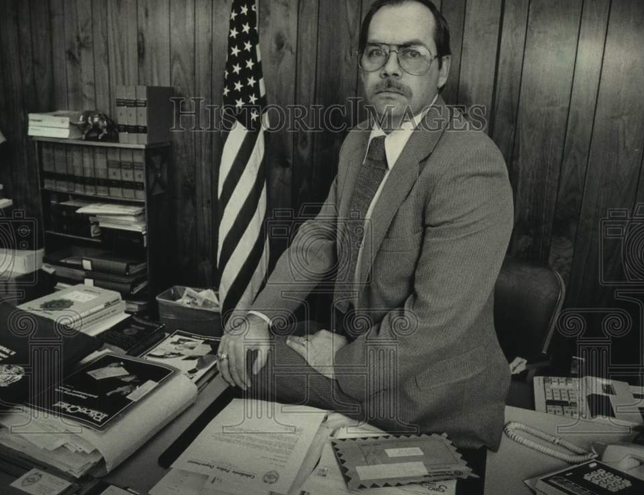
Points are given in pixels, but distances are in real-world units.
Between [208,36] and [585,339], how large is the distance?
2.67m

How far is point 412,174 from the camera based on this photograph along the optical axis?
1366 millimetres

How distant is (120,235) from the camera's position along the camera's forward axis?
10.5 feet

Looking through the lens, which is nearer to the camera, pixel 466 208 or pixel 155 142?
pixel 466 208

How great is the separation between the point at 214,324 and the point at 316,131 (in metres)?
1.30

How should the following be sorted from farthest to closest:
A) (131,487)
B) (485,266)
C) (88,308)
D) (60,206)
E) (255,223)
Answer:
(60,206)
(255,223)
(88,308)
(485,266)
(131,487)

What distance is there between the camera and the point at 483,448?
112 cm

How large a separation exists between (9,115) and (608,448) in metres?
4.02

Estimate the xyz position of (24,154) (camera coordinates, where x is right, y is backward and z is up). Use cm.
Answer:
(-206, -374, 64)

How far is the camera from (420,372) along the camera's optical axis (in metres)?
1.24

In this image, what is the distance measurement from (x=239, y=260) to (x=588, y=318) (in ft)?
6.02

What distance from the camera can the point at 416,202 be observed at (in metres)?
1.36

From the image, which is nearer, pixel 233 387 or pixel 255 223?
pixel 233 387

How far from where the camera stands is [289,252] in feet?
5.55

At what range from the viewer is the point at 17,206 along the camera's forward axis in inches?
151

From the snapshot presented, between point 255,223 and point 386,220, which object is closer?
point 386,220

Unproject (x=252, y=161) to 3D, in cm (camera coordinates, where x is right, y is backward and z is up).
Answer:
(-34, -266, 42)

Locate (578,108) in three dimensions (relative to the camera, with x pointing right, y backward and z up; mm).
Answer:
(1230, -2606, 668)

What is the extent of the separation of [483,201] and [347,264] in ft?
1.55

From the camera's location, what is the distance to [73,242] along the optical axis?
139 inches

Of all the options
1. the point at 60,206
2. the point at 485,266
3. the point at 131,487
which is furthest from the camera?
the point at 60,206

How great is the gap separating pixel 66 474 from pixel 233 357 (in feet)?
1.34

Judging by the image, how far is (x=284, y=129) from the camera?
308 cm
